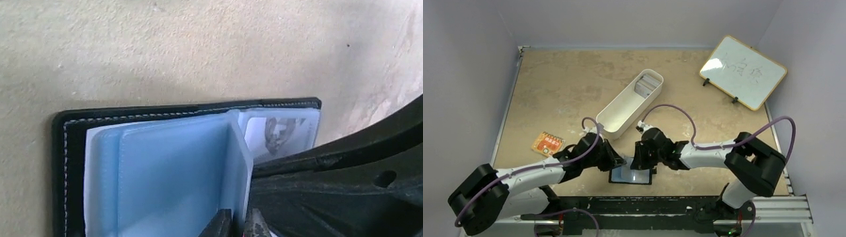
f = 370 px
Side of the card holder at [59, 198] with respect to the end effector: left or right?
The answer is left.
